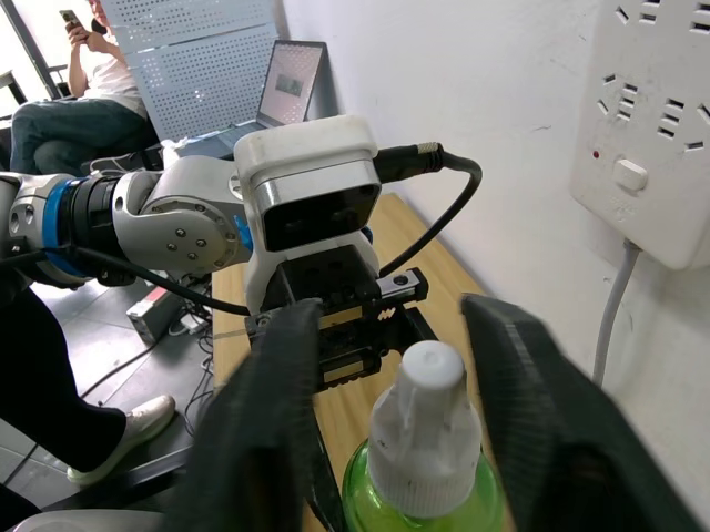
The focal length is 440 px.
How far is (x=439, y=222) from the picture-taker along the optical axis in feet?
0.782

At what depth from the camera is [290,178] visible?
0.139m

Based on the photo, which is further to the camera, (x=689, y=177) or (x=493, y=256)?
(x=493, y=256)

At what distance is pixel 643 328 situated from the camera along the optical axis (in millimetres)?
268

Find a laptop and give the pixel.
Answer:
(285, 78)

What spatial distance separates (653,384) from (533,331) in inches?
10.32

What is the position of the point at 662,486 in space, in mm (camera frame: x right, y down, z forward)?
(39, 28, 55)

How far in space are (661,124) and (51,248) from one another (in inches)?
12.52

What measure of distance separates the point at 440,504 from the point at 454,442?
19 mm

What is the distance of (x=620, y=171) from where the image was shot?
8.39 inches

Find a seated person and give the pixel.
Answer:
[82, 94]

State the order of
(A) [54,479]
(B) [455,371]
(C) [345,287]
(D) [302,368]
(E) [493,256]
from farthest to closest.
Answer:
(A) [54,479] → (E) [493,256] → (C) [345,287] → (B) [455,371] → (D) [302,368]

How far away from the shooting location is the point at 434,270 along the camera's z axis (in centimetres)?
51.9

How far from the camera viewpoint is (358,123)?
0.491 feet

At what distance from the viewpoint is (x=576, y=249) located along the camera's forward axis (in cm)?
31.0

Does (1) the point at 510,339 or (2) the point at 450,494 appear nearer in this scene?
(1) the point at 510,339

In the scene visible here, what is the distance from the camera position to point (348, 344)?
190 millimetres

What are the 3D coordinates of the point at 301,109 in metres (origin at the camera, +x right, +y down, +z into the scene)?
(-0.125, -0.362, 0.984)

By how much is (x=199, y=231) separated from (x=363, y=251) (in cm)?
9.8
